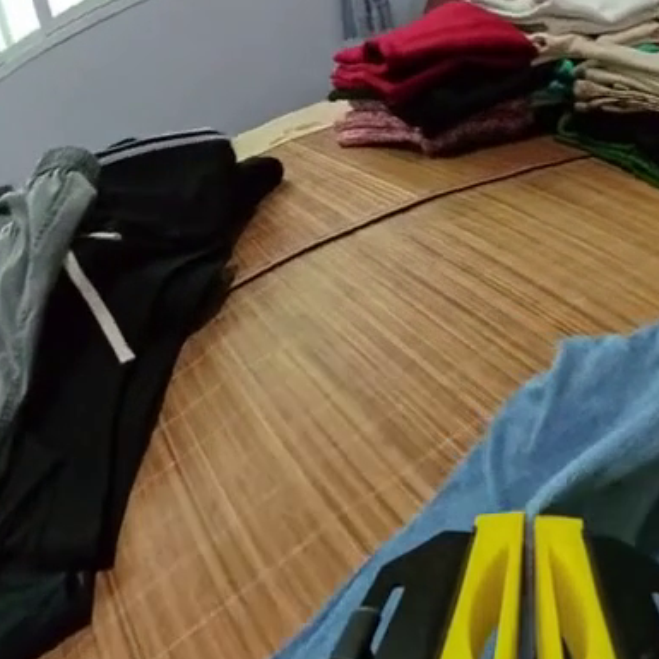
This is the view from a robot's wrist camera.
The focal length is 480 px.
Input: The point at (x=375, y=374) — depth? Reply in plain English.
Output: It's roughly 28.2 in from the lens.
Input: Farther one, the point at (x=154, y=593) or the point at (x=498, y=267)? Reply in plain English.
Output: The point at (x=498, y=267) is the farther one.
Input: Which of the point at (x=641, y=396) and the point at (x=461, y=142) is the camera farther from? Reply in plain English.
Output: The point at (x=461, y=142).
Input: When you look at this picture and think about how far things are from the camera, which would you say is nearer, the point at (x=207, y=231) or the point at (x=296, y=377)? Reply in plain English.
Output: The point at (x=296, y=377) is the nearer one.
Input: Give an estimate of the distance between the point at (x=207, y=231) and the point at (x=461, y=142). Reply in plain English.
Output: Looks like 28.7 in.
